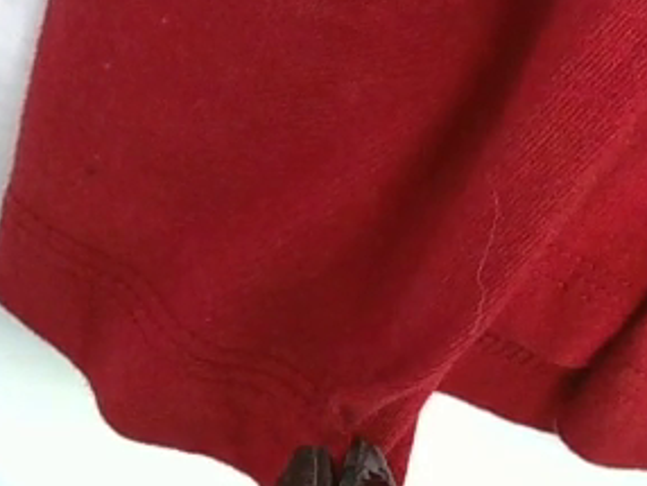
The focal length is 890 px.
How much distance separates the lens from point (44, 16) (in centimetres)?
16.4

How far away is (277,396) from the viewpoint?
18.6 centimetres

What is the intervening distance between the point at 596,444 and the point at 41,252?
135 millimetres

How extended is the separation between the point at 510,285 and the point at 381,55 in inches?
2.07

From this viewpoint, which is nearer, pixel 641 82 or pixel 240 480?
pixel 641 82

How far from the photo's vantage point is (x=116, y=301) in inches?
7.36

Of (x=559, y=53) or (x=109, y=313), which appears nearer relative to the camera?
(x=559, y=53)

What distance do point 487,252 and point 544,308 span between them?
1.17 inches

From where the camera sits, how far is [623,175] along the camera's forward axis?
0.187 m

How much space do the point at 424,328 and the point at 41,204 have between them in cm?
8.0

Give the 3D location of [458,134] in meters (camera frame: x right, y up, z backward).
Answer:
(0.027, 0.021, -0.178)

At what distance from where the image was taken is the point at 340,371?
0.606ft

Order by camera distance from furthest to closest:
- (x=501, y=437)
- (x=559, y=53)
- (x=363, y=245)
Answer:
(x=501, y=437), (x=363, y=245), (x=559, y=53)

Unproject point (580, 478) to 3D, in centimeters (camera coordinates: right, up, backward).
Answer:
(7.0, -6.4, -23.2)

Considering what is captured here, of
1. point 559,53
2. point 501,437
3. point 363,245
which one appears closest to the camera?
point 559,53

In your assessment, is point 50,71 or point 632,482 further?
point 632,482

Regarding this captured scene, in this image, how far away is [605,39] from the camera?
162 mm

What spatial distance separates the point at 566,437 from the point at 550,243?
2.08 inches

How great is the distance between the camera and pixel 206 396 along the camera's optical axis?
18.9 centimetres

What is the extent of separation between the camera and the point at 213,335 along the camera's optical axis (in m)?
0.187

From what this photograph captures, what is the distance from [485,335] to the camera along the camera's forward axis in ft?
0.654

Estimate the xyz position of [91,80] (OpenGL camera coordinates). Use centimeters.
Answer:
(-4.3, 2.9, -16.8)

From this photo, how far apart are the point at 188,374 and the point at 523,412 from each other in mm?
83
